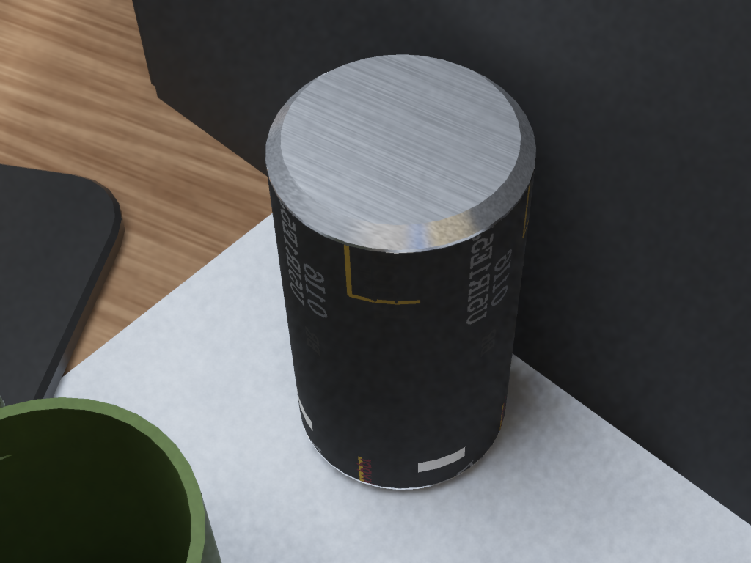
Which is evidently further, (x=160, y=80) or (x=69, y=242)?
(x=160, y=80)

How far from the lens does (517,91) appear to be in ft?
0.999

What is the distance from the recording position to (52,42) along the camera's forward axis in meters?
0.493

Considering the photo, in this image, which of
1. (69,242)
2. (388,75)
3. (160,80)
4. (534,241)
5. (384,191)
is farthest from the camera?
(160,80)

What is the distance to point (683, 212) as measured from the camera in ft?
0.941

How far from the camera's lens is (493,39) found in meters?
0.299

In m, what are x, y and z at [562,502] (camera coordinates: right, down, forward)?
(0.057, 0.067, 0.355)

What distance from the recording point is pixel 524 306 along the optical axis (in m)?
0.366

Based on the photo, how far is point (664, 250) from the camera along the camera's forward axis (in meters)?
0.301

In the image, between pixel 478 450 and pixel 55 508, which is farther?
pixel 478 450

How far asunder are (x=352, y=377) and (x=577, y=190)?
78 mm

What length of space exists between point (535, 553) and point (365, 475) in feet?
0.181

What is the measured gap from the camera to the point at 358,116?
0.286 m

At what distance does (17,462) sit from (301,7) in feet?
0.525

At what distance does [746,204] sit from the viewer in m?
0.270

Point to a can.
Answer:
(401,262)

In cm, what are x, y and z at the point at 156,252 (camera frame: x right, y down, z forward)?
(-7.9, -1.0, 42.0)

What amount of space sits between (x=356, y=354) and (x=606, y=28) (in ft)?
0.334
